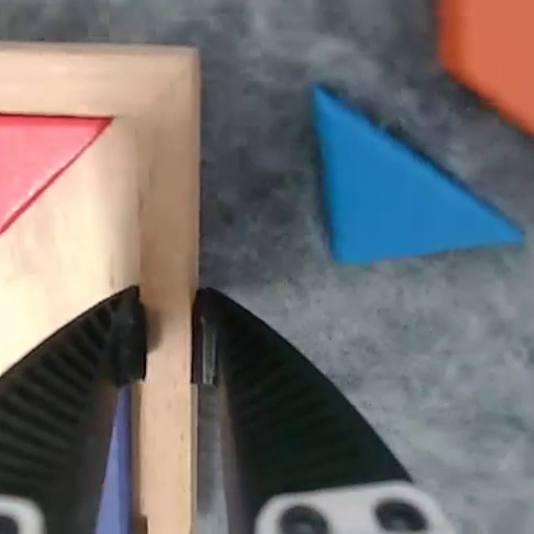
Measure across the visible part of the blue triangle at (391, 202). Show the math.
Physical span ≈ 2.4 cm
Endpoints: (350, 262), (424, 156)
Apparent span = √((424 − 350)² + (262 − 156)²) = 129 px
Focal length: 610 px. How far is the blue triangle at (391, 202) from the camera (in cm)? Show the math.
Distance = focal length × physical span ÷ apparent span = 610 × 2.4 ÷ 129 = 11.3 cm
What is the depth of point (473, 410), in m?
0.136
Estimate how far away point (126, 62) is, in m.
0.100
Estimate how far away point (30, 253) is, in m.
0.125
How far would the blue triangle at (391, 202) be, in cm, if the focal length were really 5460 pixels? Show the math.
Distance = focal length × physical span ÷ apparent span = 5460 × 2.4 ÷ 129 = 101.6 cm
